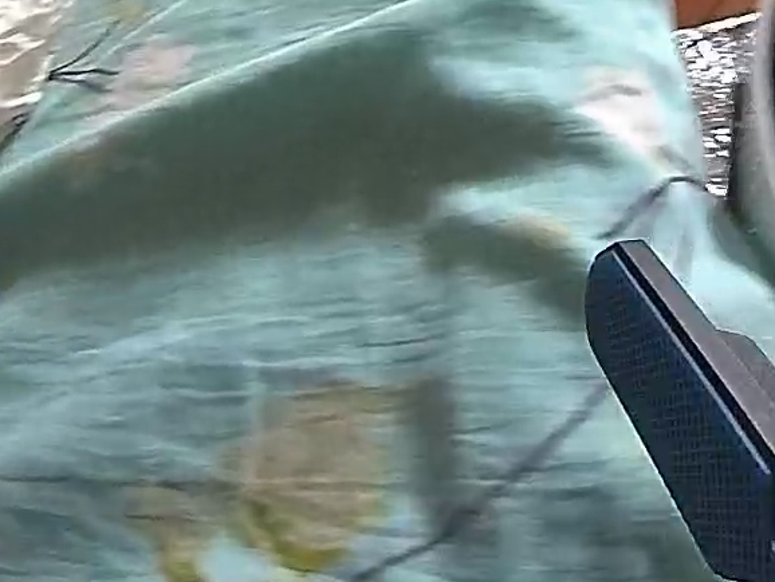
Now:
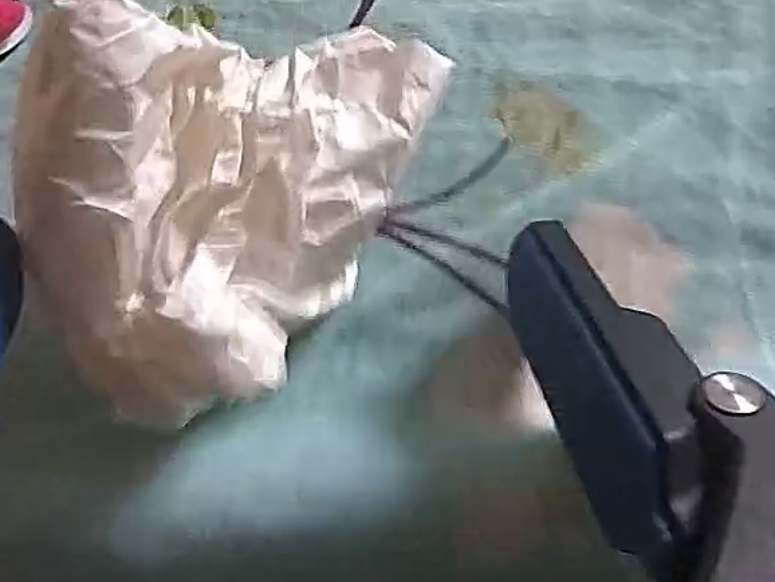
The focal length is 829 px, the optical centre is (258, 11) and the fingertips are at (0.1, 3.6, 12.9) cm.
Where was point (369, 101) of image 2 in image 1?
[27, 0]
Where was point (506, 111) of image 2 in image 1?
[114, 10]
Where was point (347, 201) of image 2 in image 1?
[19, 46]
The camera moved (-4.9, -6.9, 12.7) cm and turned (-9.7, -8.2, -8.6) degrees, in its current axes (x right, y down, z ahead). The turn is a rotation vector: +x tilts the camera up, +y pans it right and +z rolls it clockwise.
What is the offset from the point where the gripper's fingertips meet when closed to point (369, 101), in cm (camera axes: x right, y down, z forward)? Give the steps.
Same point in image 1: (27, 0)
Lens distortion: small
With the camera's turn undone = (27, 0) rotated by (9.7, 8.2, 8.6) degrees = (162, -165)
Disparity in y = -165 - 101 = -266 px
Pixels from centre = -165 - 11 = -176 px
Depth = (focal length · move down - pixels from centre · move ahead) / disparity = (829 · (-6.9) - (-176) · 12.7) / (-266) = (-5720.1 - (-2235.2)) / (-266) = -3484.9 / (-266) = 13.1 cm
Right of the camera = (x - centre x) · depth / focal length = (369 - 258) · 13.1 / 829 = 1.8 cm
Down from the camera = (y - centre y) · depth / focal length = (101 - 11) · 13.1 / 829 = 1.4 cm
Offset = (right, down, depth) - fingertips = (1.8, 1.4, 13.1) - (0.1, 3.6, 12.9) = (1.7, -2.2, 0.2) cm
Between the fingers? no
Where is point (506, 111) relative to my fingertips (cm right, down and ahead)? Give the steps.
Same point in image 1: (114, 10)
Lens distortion: small
With the camera's turn undone = (114, 10) rotated by (9.7, 8.2, 8.6) degrees = (245, -143)
Disparity in x = 245 - 506 = -261 px
Pixels from centre = 245 - 258 = -13 px
Depth = (focal length · move right - pixels from centre · move ahead) / disparity = (829 · (-4.9) - (-13) · 12.7) / (-261) = (-4062.1 - (-165.1)) / (-261) = -3897 / (-261) = 14.9 cm
Right of the camera ≈ 4.6 cm
Down from the camera ≈ 1.9 cm
Offset = (right, down, depth) - fingertips = (4.6, 1.9, 14.9) - (0.1, 3.6, 12.9) = (4.5, -1.7, 2.0) cm
Between the fingers? no
